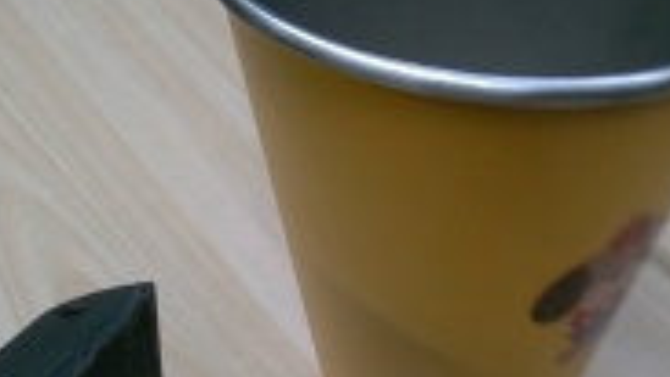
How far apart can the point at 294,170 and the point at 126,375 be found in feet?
0.143

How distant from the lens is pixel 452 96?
8.7 centimetres

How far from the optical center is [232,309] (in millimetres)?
205

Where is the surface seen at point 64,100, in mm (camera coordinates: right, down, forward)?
(-86, -27, 269)

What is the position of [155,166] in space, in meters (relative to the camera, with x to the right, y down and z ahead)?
(-0.053, -0.006, 0.245)

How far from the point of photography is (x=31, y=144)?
25.3 centimetres

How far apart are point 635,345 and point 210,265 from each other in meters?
0.113

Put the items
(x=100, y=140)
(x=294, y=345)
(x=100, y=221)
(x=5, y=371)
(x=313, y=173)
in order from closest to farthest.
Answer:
(x=5, y=371)
(x=313, y=173)
(x=294, y=345)
(x=100, y=221)
(x=100, y=140)

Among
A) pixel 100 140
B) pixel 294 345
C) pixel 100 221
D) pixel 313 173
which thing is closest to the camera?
pixel 313 173

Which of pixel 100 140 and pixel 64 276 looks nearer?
pixel 64 276

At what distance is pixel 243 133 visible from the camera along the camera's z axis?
0.255m

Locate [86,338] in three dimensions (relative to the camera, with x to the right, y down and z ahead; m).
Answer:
(-0.024, 0.015, 0.080)

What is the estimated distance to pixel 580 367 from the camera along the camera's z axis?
5.88 inches

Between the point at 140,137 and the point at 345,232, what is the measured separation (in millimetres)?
151

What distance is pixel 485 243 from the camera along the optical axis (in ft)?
0.353

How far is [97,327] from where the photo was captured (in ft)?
0.270

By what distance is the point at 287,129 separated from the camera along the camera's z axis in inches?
4.43

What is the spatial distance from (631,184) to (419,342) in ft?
0.154

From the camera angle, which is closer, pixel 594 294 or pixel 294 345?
pixel 594 294

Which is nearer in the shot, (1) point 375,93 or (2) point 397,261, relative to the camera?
(1) point 375,93

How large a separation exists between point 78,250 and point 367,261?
0.410 feet

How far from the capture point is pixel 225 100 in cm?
26.7
